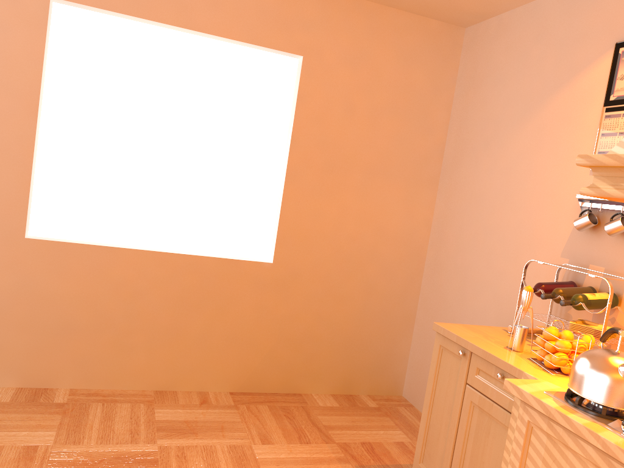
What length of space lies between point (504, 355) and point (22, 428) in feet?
7.81

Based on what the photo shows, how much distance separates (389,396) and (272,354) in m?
0.97

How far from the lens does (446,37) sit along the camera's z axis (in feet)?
12.4

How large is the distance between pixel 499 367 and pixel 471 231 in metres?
1.45

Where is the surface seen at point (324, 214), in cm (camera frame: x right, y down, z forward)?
(8, -13, 366)

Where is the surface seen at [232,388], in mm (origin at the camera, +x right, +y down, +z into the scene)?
(-533, 1035, 3622)

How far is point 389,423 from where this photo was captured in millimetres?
3503

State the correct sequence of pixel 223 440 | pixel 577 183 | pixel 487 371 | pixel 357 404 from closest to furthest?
pixel 487 371, pixel 577 183, pixel 223 440, pixel 357 404

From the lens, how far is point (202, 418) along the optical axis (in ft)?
10.4

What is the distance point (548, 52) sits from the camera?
299 centimetres

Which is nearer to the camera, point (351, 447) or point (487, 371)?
point (487, 371)

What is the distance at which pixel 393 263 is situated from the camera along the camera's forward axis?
12.7ft

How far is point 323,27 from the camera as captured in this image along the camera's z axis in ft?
11.5

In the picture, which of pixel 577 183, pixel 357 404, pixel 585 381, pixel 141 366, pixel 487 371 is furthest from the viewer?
pixel 357 404

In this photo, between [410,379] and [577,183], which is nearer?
[577,183]

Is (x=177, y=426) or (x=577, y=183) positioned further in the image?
(x=177, y=426)

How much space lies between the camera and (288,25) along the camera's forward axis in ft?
11.2

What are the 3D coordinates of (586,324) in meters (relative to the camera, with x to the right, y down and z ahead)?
(1.19, 0.39, 2.33)

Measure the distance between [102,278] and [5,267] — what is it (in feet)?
1.72

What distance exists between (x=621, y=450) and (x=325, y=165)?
2523 millimetres

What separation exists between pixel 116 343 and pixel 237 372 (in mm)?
802

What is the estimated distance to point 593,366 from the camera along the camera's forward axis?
5.48 ft

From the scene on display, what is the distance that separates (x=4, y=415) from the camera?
286 centimetres
